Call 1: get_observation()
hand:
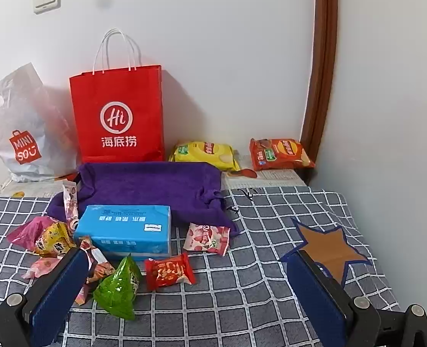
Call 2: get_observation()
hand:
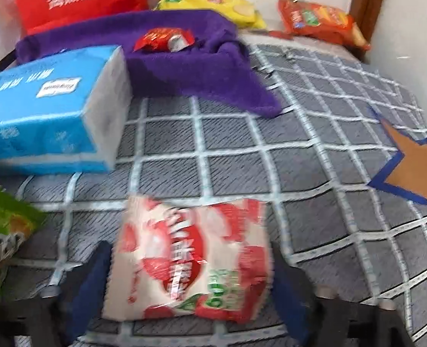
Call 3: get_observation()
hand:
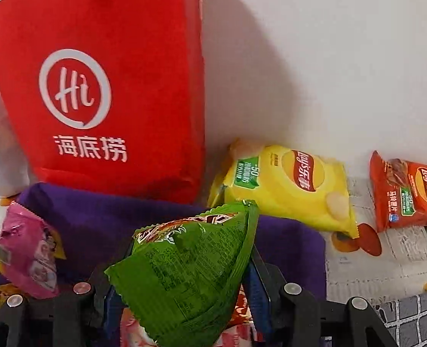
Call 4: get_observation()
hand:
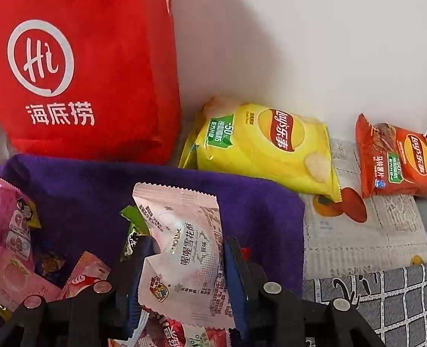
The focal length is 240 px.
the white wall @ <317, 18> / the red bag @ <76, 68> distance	25.7 centimeters
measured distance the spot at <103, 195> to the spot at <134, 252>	16.0 centimeters
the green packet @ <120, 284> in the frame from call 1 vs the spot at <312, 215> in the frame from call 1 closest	the green packet @ <120, 284> in the frame from call 1
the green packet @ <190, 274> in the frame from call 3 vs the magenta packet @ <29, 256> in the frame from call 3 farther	the magenta packet
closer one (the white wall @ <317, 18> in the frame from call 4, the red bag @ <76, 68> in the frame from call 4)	the red bag
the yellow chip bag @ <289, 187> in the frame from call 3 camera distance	25.6 centimeters
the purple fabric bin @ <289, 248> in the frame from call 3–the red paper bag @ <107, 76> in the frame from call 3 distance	22.6 centimeters
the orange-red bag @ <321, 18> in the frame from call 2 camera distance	34.8 centimeters
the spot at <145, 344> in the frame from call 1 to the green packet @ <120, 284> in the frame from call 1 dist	8.6 centimeters
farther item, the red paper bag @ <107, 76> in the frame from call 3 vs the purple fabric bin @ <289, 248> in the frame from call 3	the purple fabric bin
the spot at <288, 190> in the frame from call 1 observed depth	55.8 centimeters
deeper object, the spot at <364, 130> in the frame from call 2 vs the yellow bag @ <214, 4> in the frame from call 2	the yellow bag @ <214, 4> in the frame from call 2
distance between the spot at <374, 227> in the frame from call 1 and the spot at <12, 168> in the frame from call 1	96.9 centimeters
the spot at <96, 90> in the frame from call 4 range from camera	17.7 centimeters
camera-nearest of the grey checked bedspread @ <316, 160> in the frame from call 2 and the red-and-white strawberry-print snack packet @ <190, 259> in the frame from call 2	the red-and-white strawberry-print snack packet
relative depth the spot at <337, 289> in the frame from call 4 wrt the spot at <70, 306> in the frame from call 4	11.7 centimeters
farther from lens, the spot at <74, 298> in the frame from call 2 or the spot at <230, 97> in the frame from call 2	the spot at <230, 97> in the frame from call 2
